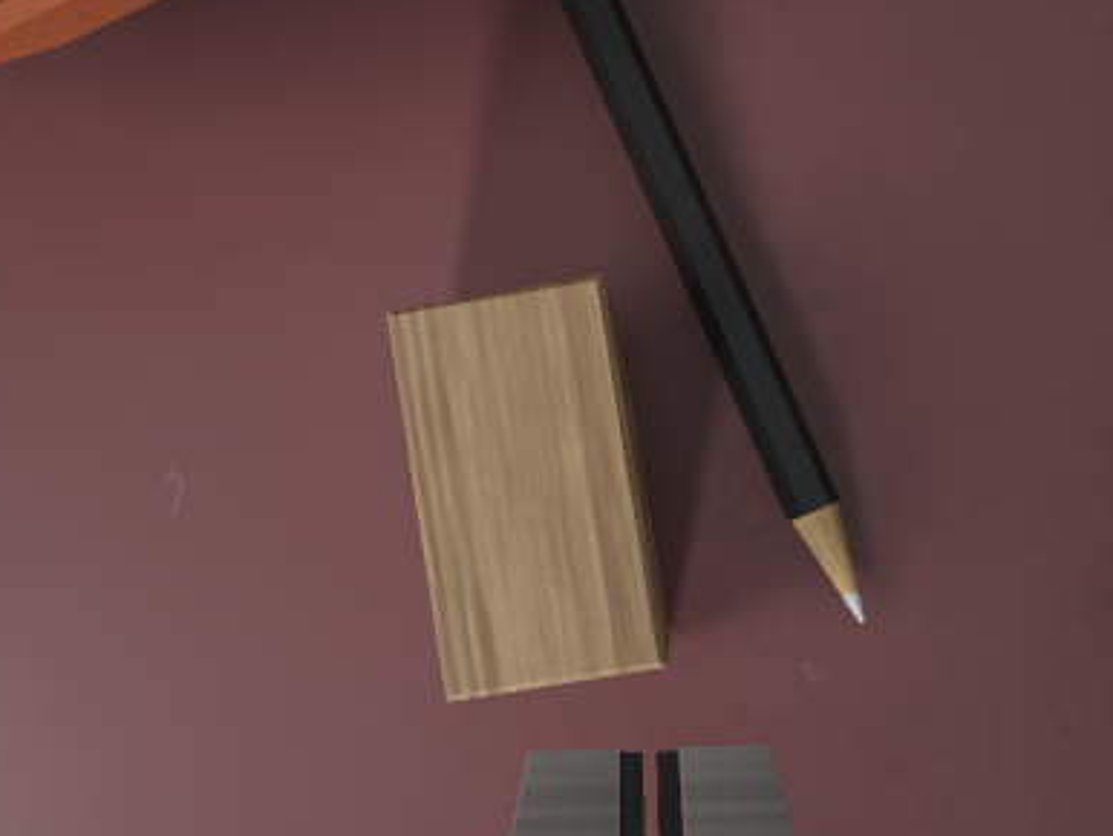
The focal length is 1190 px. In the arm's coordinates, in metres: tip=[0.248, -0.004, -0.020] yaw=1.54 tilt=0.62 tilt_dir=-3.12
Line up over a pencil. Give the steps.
Pencil: pixel (693, 237)
Spot straight below the gripper: (666, 688)
Gap right in the picture ≈ 0.006 m
Gap up in the picture ≈ 0.065 m
Picture right, in the arm's axes = (cos(yaw), sin(yaw)) = (cos(1.54), sin(1.54)) = (0.031, 1.000)
Picture up, in the arm's axes = (-sin(yaw), cos(yaw)) = (-1.000, 0.031)
Move = gap right × picture right + gap up × picture up = 0.006 × (0.031, 1.000) + 0.065 × (-1.000, 0.031) = (-0.065, 0.008) m
Goal = tip + move = (0.248, -0.004) + (-0.065, 0.008) = (0.183, 0.004) m
Length of the move = √((-0.065)² + 0.008²) = 0.065 m
Lined up before the move (within 0.02 m)? 0.065 ≥ 0.02, so no
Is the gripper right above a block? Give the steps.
Block: pixel (529, 488)
Spot straight below the gripper: (666, 688)
Gap right in the picture ≈ -0.015 m
Gap up in the picture ≈ 0.029 m
Picture right, in the arm's axes = (cos(yaw), sin(yaw)) = (cos(1.54), sin(1.54)) = (0.031, 1.000)
Picture up, in the arm's axes = (-sin(yaw), cos(yaw)) = (-1.000, 0.031)
Move = gap right × picture right + gap up × picture up = -0.015 × (0.031, 1.000) + 0.029 × (-1.000, 0.031) = (-0.029, -0.014) m
Goal = tip + move = (0.248, -0.004) + (-0.029, -0.014) = (0.219, -0.018) m
Length of the move = √((-0.029)² + (-0.014)²) = 0.032 m
Lined up (within 0.02 m)? 0.032 ≥ 0.02, so no
